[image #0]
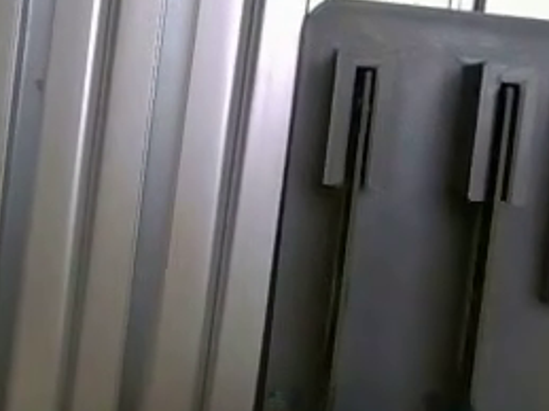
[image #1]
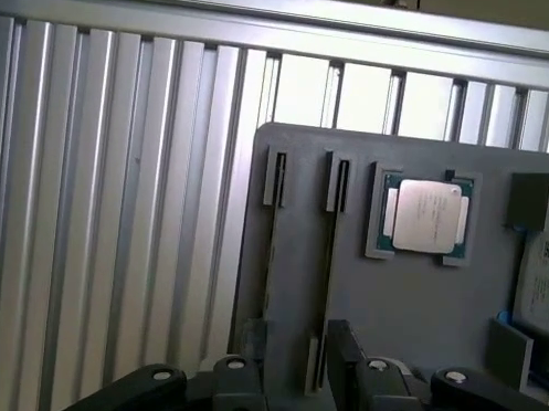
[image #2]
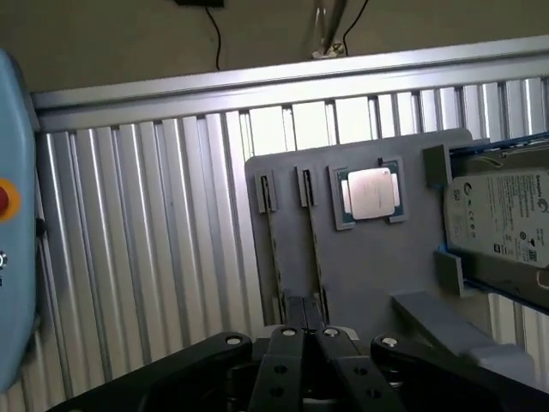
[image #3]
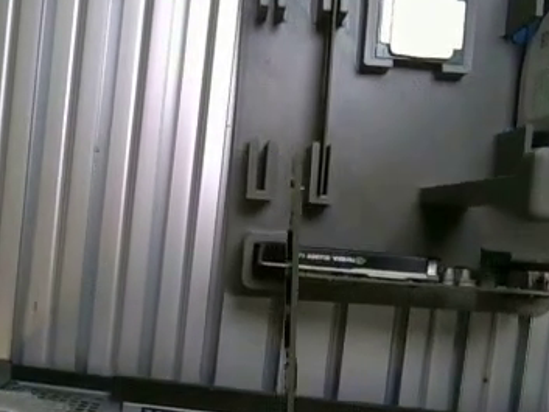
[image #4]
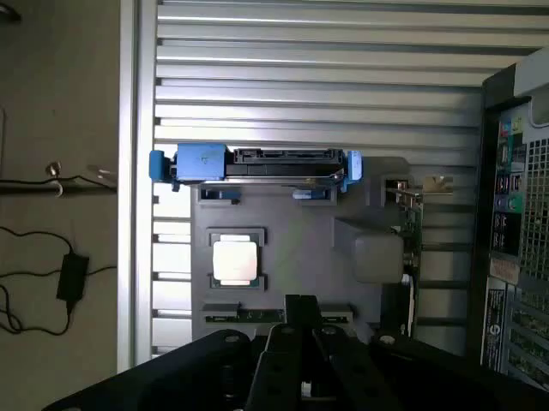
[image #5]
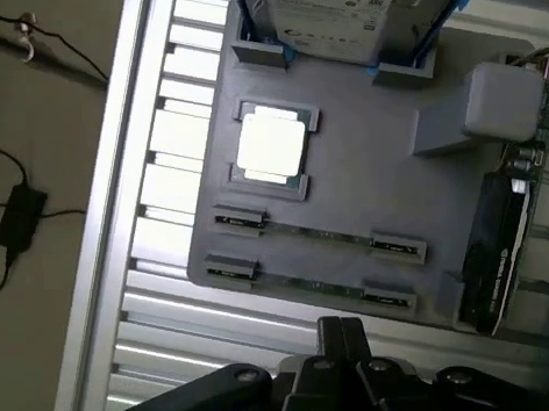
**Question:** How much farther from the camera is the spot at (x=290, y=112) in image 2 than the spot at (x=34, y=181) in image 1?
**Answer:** 4.2 cm

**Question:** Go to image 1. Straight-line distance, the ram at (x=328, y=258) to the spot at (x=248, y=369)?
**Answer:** ~17.2 cm

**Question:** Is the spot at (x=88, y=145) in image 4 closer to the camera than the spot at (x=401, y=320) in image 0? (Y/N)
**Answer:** N

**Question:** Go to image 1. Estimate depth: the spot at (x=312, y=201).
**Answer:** ~27.2 cm

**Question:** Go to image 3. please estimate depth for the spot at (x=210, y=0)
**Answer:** ~38.7 cm

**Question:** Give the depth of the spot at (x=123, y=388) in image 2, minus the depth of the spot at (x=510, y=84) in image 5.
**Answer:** -9.6 cm

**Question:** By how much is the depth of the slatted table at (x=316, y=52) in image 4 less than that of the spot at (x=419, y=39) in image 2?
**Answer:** 80.1 cm

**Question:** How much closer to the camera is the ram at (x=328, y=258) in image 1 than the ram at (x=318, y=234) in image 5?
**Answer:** 4.9 cm

